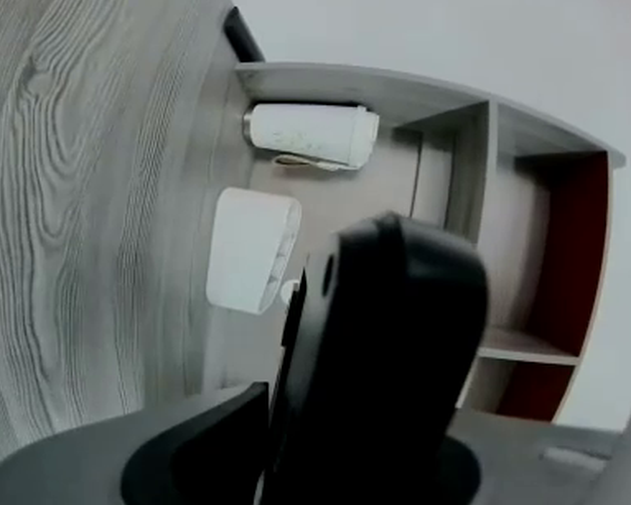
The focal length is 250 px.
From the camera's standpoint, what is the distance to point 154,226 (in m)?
0.216

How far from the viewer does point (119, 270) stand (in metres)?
0.179

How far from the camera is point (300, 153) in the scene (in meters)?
0.369

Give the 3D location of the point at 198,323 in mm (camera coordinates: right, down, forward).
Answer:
(-169, 102, 328)

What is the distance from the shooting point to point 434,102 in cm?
29.0

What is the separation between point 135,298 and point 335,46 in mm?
470

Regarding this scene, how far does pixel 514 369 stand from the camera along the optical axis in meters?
0.369

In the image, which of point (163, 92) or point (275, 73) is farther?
point (275, 73)

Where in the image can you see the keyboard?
[374,359]

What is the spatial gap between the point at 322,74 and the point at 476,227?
0.875ft

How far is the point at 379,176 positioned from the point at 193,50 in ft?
1.029

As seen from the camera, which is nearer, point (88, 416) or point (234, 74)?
point (88, 416)

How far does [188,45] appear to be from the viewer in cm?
19.3

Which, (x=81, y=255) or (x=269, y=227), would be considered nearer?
(x=81, y=255)

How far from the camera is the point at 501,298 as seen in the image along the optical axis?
1.237 ft

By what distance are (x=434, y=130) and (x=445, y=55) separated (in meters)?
0.155

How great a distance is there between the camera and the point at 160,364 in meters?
0.248

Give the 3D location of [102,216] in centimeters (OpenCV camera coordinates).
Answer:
(-16.4, -3.0, 15.5)
